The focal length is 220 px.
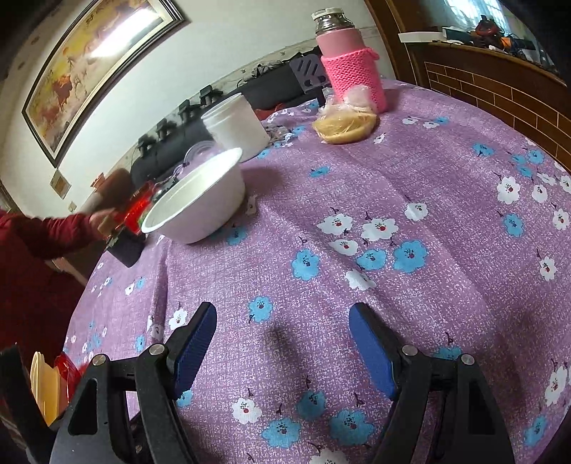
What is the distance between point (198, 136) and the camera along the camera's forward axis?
1.16m

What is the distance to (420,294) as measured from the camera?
10.4 cm

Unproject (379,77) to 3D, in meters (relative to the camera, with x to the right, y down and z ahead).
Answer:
(0.138, -0.238, 0.219)

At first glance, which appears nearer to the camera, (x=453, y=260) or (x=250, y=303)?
(x=453, y=260)

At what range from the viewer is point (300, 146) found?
286 millimetres

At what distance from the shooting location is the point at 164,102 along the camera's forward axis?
114.9cm

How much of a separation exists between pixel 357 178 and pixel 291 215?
71 mm

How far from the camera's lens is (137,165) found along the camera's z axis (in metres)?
1.29

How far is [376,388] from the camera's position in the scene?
84mm

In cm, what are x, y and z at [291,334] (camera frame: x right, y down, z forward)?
(0.6, 5.4, 12.6)

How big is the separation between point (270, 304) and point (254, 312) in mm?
14

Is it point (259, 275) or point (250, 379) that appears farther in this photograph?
point (259, 275)

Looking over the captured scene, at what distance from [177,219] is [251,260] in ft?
0.25

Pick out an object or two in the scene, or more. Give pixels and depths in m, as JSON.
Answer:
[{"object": "bagged yellowish food", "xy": [344, 125], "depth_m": 0.229}]

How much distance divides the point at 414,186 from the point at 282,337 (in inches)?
5.98

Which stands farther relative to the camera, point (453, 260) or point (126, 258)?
point (126, 258)

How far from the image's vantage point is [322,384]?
0.320 ft

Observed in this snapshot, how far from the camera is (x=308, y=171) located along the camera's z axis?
234 millimetres
